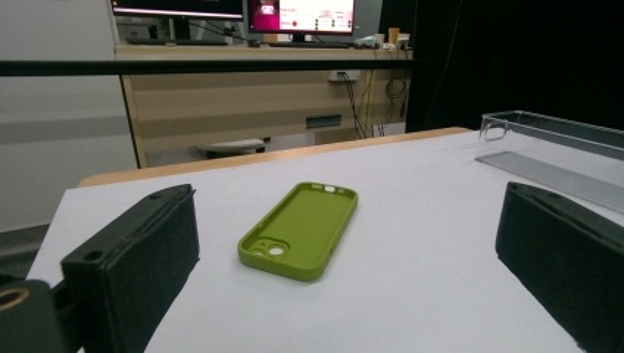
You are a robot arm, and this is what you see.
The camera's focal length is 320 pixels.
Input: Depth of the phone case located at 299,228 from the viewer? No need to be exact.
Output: 31 cm
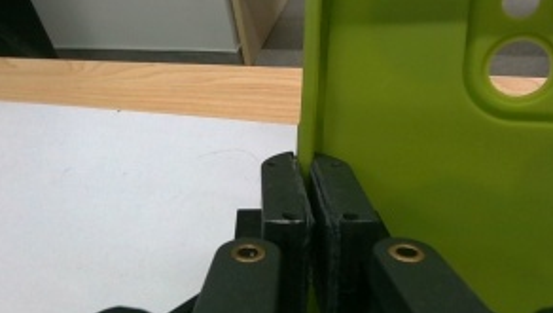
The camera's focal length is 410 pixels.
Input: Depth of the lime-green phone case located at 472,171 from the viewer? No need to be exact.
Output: 10 cm
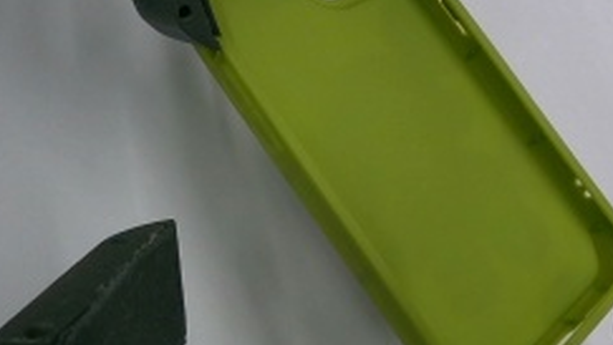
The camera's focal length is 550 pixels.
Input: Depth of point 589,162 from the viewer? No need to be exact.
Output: 27 cm
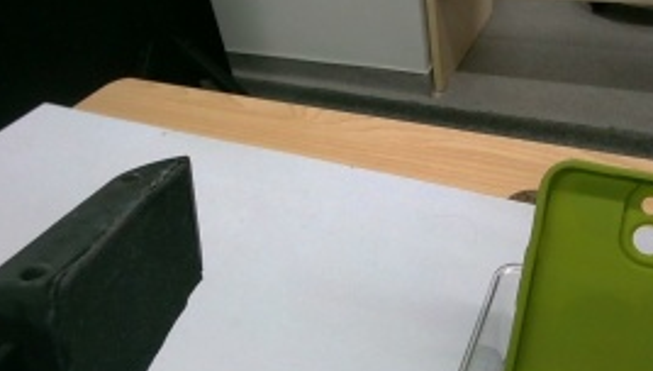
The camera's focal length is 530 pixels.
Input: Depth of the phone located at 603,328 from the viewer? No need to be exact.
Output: 22 cm
